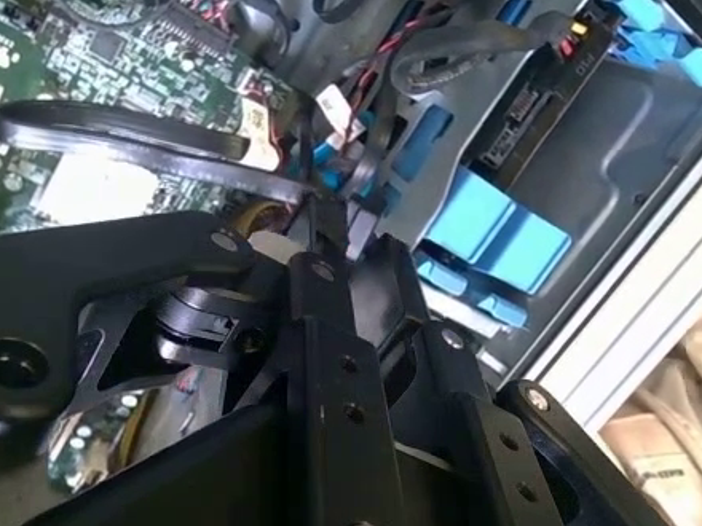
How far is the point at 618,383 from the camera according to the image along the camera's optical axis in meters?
0.520

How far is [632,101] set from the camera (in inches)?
10.15

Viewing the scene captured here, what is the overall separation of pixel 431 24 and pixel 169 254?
0.181 m

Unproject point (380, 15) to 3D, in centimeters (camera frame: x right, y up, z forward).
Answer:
(1.4, 12.3, 31.5)

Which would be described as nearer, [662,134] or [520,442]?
[520,442]

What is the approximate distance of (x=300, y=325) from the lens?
0.318ft

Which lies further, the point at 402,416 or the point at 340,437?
the point at 402,416

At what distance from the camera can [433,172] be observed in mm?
222

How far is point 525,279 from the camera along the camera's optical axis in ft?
0.760

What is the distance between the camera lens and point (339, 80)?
278mm

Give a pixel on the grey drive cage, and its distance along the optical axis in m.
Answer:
(495, 99), 0.209 m

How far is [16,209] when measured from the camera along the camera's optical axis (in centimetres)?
29.5

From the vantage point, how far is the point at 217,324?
0.357 feet

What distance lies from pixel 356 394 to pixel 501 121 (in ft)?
0.485

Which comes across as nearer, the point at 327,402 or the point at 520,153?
the point at 327,402

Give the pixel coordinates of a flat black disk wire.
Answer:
[122,134]

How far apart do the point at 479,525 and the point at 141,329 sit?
0.062 metres

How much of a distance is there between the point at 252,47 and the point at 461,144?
13.9cm

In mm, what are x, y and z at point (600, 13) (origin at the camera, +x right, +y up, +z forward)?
(78, 78, 201)
